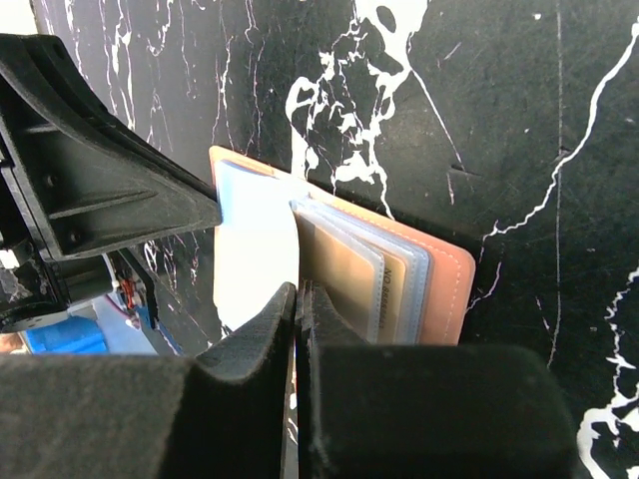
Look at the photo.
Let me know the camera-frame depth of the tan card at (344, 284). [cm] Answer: roughly 15.8 centimetres
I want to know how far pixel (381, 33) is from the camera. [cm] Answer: roughly 12.1 centimetres
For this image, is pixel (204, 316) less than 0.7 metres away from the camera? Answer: yes
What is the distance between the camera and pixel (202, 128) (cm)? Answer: roughly 22.3 centimetres
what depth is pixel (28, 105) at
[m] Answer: roughly 0.169 metres
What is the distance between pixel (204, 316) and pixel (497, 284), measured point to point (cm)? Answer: roughly 24.4 centimetres
